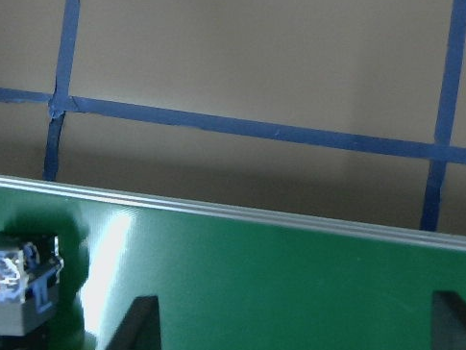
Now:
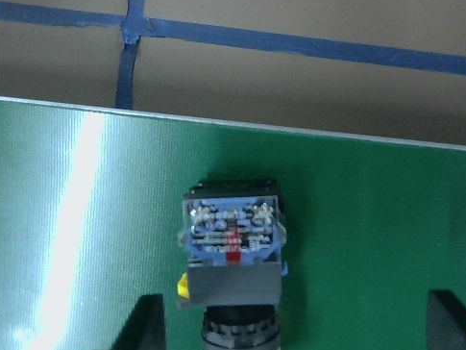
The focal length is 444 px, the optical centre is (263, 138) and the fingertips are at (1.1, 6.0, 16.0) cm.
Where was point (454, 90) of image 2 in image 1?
[329, 161]
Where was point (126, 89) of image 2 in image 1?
[53, 155]
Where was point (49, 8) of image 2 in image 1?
out of view
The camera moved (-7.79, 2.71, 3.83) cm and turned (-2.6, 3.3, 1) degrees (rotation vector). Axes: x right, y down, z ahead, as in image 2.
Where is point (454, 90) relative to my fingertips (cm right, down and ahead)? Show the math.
Same point in image 1: (329, 161)
Lens distortion: small
With the camera's turn undone = (329, 161) rotated by (2.6, -3.3, -1) degrees = (303, 140)
Parallax in x = 303 - 454 = -151 px
Pixels from centre = 303 - 263 = 40 px
Depth = (focal length * move right - pixels from centre * move ahead) / parallax = (444 * (-7.79) - 40 * 3.83) / (-151) = (-3458.76 - 153.2) / (-151) = -3611.96 / (-151) = 23.9 cm
Right of the camera = (x - centre x) * depth / focal length = (454 - 263) * 23.9 / 444 = 10.3 cm
Down from the camera = (y - centre y) * depth / focal length = (90 - 138) * 23.9 / 444 = -2.6 cm
Offset = (right, down, depth) - fingertips = (10.3, -2.6, 23.9) - (1.1, 6.0, 16.0) = (9.2, -8.6, 7.9) cm
Would the fingertips close on that exact spot? no
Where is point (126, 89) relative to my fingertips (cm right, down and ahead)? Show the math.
Same point in image 1: (53, 155)
Lens distortion: small
With the camera's turn undone = (53, 155) rotated by (2.6, -3.3, -1) degrees = (21, 139)
Parallax in x = 21 - 126 = -105 px
Pixels from centre = 21 - 263 = -242 px
Depth = (focal length * move right - pixels from centre * move ahead) / parallax = (444 * (-7.79) - (-242) * 3.83) / (-105) = (-3458.76 - (-926.86)) / (-105) = -2531.9 / (-105) = 24.1 cm
Right of the camera = (x - centre x) * depth / focal length = (126 - 263) * 24.1 / 444 = -7.4 cm
Down from the camera = (y - centre y) * depth / focal length = (89 - 138) * 24.1 / 444 = -2.7 cm
Offset = (right, down, depth) - fingertips = (-7.4, -2.7, 24.1) - (1.1, 6.0, 16.0) = (-8.5, -8.7, 8.1) cm
Would the fingertips close on that exact spot? no
